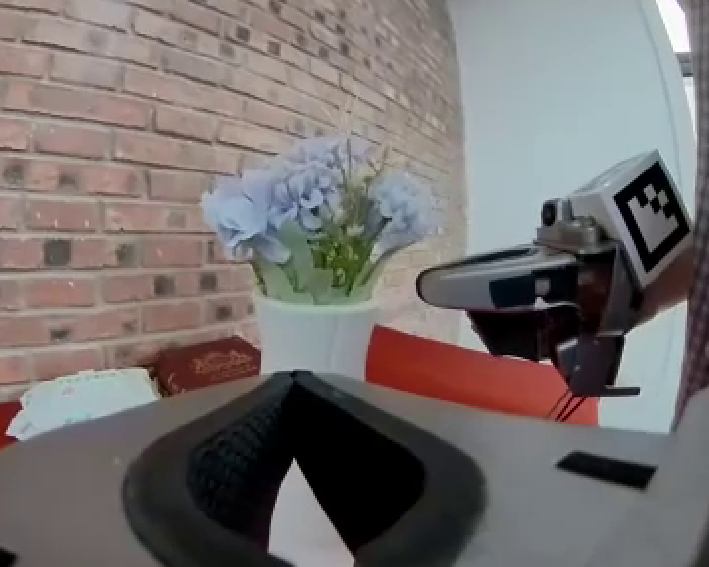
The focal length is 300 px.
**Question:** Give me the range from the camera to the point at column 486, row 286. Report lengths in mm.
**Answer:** 194 mm

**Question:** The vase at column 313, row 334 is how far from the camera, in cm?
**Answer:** 15.4 cm

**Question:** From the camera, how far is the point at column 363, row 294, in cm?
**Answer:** 16.3 cm

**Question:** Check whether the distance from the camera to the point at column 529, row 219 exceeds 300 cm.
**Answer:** no

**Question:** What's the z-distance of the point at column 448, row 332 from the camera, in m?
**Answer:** 1.552 m

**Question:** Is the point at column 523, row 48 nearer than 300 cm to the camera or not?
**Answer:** yes

